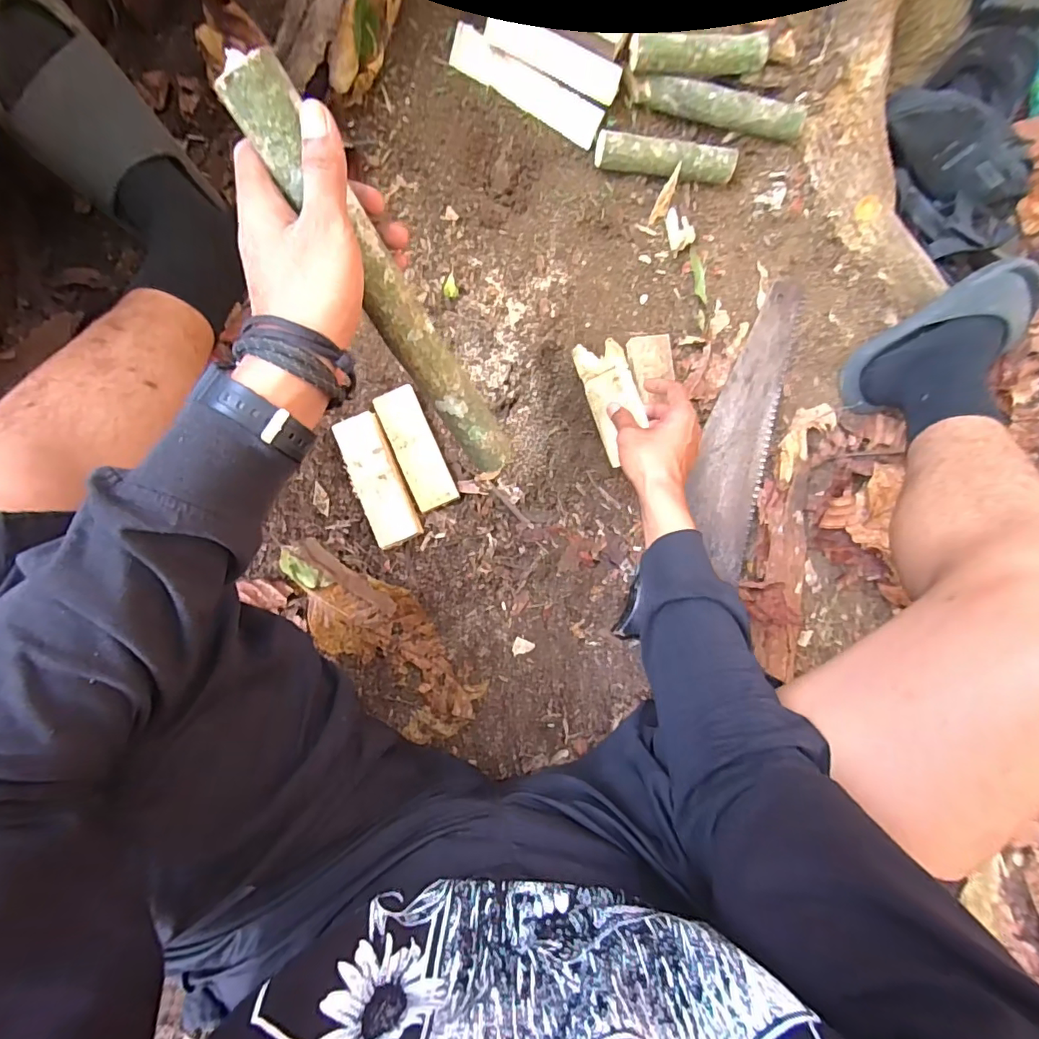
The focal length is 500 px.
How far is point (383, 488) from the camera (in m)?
0.587
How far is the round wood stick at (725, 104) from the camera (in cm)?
60.5
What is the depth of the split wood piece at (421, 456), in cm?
60.9
